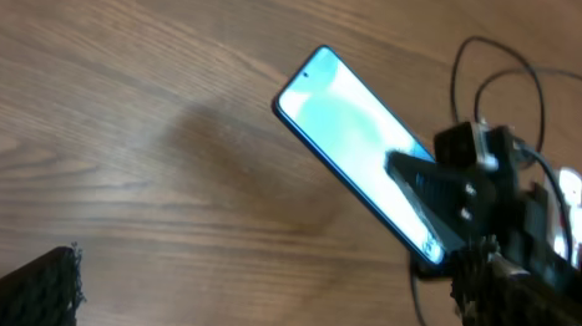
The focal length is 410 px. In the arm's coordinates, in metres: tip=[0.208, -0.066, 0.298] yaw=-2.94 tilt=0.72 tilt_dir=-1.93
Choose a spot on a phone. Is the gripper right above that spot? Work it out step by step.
Phone: at (328, 108)
Going straight down, the gripper lands at: (112, 203)
Error right in the image: about 0.117 m
Error up in the image: about 0.071 m
Image right, in the arm's axes = (cos(yaw), sin(yaw)) = (cos(-2.94), sin(-2.94)) = (-0.980, -0.200)
Image up, in the arm's axes = (-sin(yaw), cos(yaw)) = (0.200, -0.980)
Move = error right * image right + error up * image up = 0.117 * (-0.980, -0.200) + 0.071 * (0.200, -0.980) = (-0.100, -0.093) m
Goal = tip + move = (0.208, -0.066) + (-0.100, -0.093) = (0.108, -0.159) m
Distance to move = sqrt((-0.100)^2 + (-0.093)^2) = 0.137 m
Lined up (within 0.02 m)? 0.137 >= 0.02, so no
